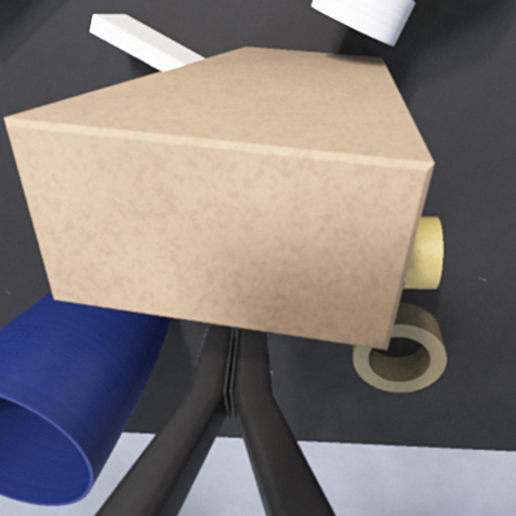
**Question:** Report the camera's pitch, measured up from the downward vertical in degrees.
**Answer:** 33

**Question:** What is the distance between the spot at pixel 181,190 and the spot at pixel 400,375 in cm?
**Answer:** 20.7

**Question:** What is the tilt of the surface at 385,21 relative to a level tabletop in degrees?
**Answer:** 35

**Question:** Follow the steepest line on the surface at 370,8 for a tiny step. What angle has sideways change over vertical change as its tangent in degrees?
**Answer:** 80

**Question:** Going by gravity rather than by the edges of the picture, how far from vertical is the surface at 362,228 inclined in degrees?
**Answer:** 90

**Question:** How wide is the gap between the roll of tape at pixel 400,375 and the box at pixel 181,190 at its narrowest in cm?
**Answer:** 9.2

